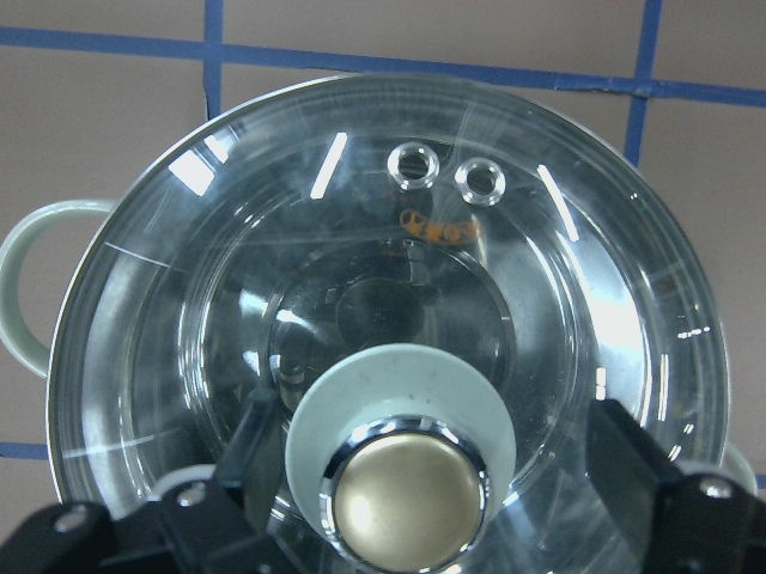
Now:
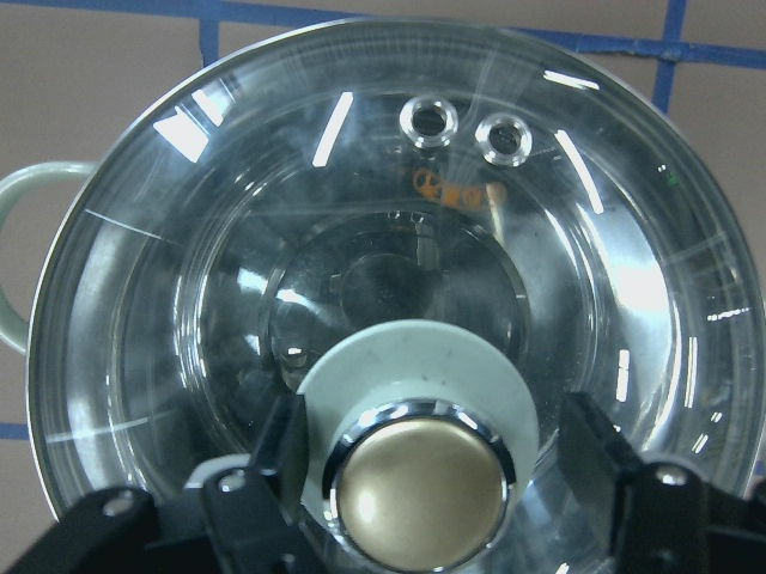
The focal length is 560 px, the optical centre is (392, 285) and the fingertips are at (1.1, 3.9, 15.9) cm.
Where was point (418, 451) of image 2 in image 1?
[405, 463]
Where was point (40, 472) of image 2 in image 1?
[56, 486]
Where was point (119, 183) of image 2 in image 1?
[134, 219]
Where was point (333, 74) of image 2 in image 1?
[328, 121]
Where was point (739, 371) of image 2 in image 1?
[703, 387]
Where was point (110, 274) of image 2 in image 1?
[124, 302]
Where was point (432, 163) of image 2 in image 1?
[417, 202]
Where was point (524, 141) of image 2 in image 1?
[499, 183]
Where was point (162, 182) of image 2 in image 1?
[174, 218]
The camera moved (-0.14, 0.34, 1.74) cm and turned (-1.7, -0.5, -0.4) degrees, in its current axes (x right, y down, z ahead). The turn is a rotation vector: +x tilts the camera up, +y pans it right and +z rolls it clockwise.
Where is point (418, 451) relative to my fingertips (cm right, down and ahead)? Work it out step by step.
Match in image 1: (405, 463)
Lens distortion: small
Without the rotation = (405, 463) rotated by (1.7, 0.5, 0.4) degrees = (409, 445)
Shift in x = 409 − 418 = -9 px, too small to triangulate
Depth ≈ 12.3 cm
Right of the camera = (x − centre x) × depth ÷ focal length = (418 − 392) × 12.3 ÷ 560 = 0.6 cm
Down from the camera = (y − centre y) × depth ÷ focal length = (451 − 285) × 12.3 ÷ 560 = 3.6 cm
From the fingertips = (right, down, depth) − fingertips = (0.6, 3.6, 12.3) − (1.1, 3.9, 15.9) = (-0.5, -0.3, -3.6) cm
Between the fingers? maybe
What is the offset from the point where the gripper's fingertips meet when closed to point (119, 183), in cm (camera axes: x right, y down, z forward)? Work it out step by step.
Match in image 1: (134, 219)
Lens distortion: small, but there's too little parallax to triangulate reliably
Depth ≈ 16.6 cm
Right of the camera = (x − centre x) × depth ÷ focal length = (119 − 392) × 16.6 ÷ 560 = -8.1 cm
Down from the camera = (y − centre y) × depth ÷ focal length = (183 − 285) × 16.6 ÷ 560 = -3.0 cm
From the fingertips = (right, down, depth) − fingertips = (-8.1, -3.0, 16.6) − (1.1, 3.9, 15.9) = (-9.2, -6.9, 0.7) cm
Between the fingers? no
